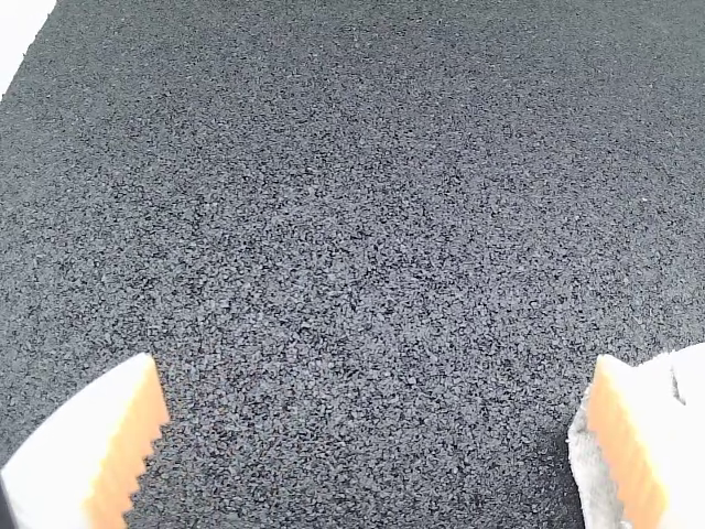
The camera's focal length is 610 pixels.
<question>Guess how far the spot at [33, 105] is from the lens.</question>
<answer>24.8 cm</answer>
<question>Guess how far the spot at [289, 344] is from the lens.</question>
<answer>20.1 cm</answer>
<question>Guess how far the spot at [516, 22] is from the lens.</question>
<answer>30.7 cm</answer>
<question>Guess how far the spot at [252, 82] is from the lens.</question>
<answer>26.2 cm</answer>
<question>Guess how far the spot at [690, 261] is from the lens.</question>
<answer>23.6 cm</answer>
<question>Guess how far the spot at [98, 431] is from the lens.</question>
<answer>8.7 cm</answer>
